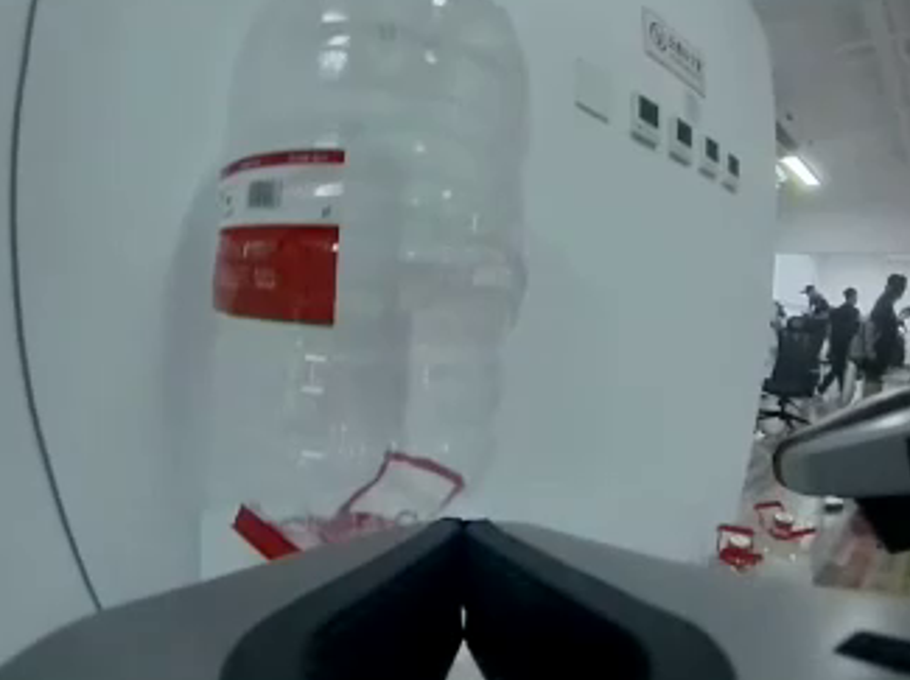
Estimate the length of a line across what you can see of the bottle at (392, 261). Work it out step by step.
Real span: about 21.4 cm
Edge pixels: (217, 256), (522, 266)
Span in the image = sqrt((522 - 217)^2 + (266 - 256)^2) = 305 px
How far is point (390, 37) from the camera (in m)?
0.230
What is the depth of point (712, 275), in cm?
92.6
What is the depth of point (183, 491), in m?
0.394
